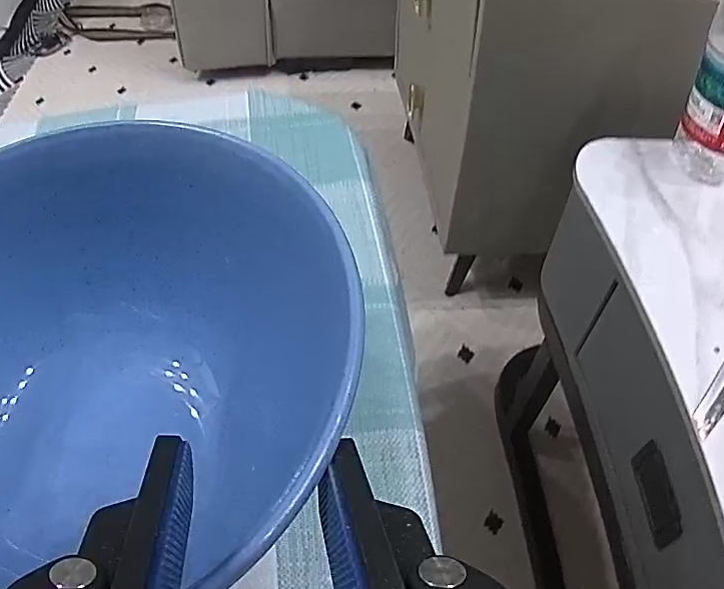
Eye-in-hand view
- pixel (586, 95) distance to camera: 57.8 centimeters
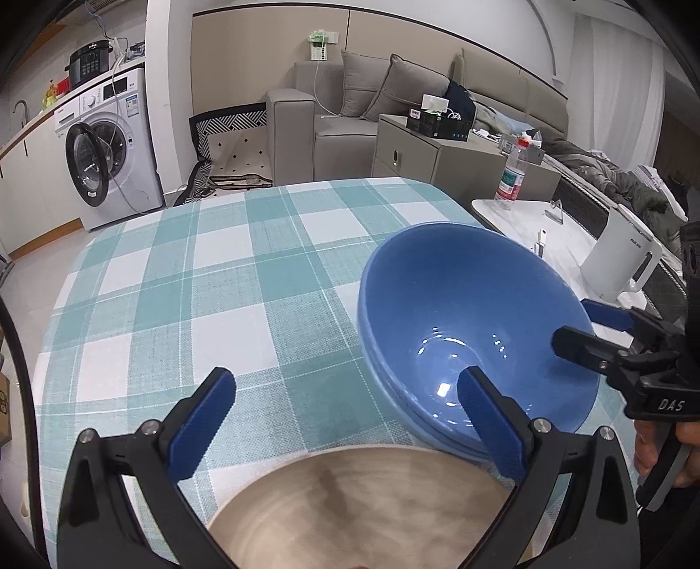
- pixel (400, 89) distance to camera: 113.1 centimeters
